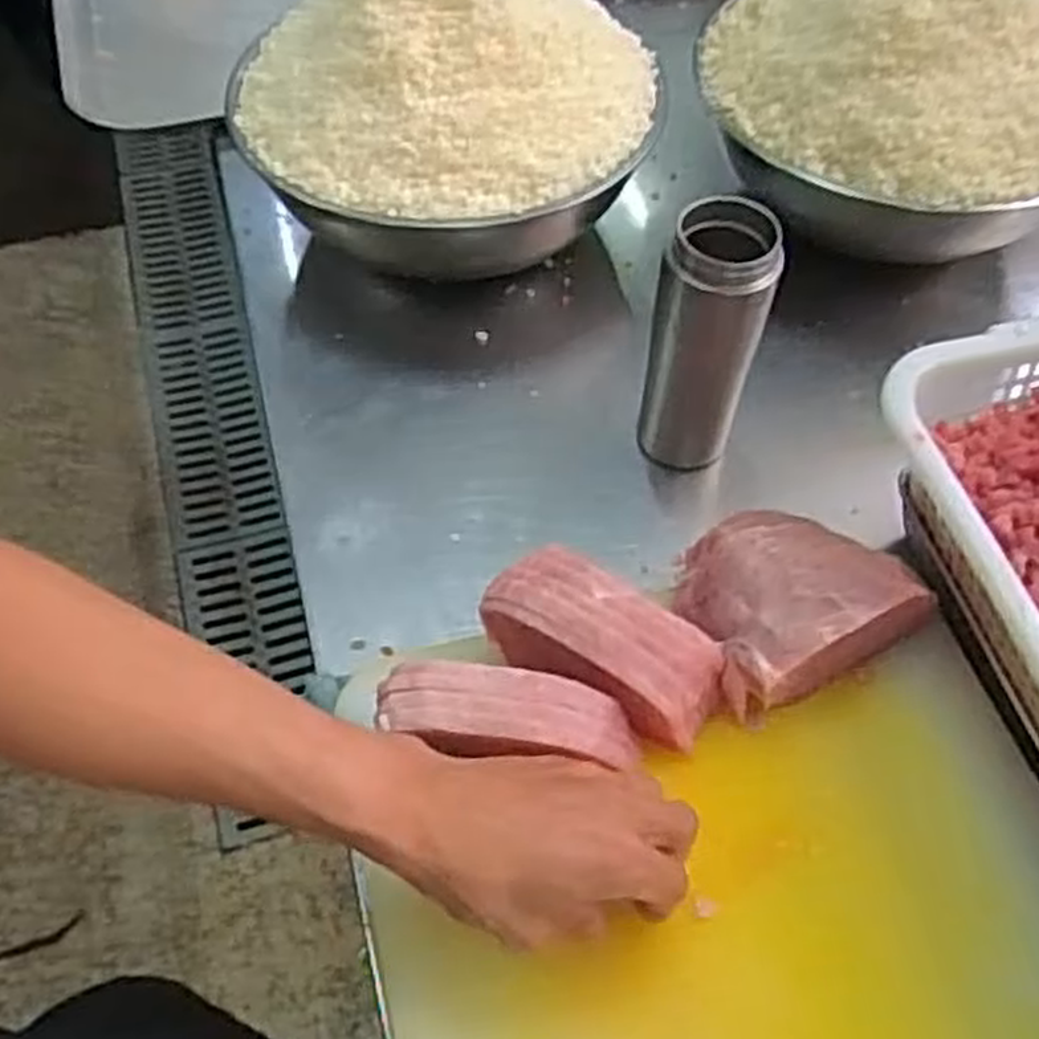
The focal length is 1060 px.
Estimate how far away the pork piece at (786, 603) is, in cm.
58.0
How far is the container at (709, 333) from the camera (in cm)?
65.8
